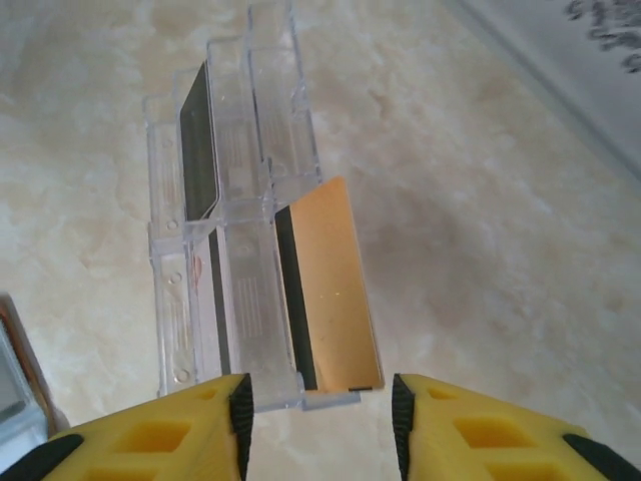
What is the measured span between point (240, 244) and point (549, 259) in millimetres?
226

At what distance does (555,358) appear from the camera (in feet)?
0.872

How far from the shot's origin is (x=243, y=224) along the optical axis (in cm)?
19.6

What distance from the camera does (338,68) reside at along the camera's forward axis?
0.314 m

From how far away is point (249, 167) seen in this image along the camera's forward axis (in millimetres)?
202

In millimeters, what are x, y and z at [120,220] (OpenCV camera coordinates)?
(-135, -16, 264)

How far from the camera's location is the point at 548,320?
27.3 centimetres

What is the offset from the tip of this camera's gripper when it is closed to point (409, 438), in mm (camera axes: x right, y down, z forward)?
(17, 3, -15)

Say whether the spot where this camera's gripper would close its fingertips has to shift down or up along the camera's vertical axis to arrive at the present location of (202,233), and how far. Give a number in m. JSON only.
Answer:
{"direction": "up", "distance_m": 0.041}

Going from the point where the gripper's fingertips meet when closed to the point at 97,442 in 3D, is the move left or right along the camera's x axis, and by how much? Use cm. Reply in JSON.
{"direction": "left", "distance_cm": 3.6}

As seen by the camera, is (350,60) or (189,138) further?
(350,60)

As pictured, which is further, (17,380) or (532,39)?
(532,39)

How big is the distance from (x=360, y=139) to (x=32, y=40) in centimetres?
25.9

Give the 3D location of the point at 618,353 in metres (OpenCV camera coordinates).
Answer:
(0.207, 0.075, 0.271)

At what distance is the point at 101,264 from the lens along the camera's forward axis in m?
0.255

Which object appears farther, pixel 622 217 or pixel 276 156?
pixel 622 217

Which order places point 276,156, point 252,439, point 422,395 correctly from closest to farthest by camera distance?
point 422,395 → point 276,156 → point 252,439

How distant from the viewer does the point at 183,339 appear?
247 mm

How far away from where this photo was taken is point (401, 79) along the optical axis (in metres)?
0.317

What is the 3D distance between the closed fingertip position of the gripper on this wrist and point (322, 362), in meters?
0.074

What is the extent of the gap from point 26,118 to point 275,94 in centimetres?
18.8

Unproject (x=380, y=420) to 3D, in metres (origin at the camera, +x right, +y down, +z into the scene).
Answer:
(0.037, 0.109, 0.245)

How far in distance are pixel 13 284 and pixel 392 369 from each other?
247 mm

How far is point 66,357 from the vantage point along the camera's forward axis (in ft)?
0.778

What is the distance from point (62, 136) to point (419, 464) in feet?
1.016

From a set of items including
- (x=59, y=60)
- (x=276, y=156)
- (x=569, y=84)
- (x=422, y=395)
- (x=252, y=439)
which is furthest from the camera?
(x=569, y=84)

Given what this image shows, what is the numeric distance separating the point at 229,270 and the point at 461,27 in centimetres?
29.9
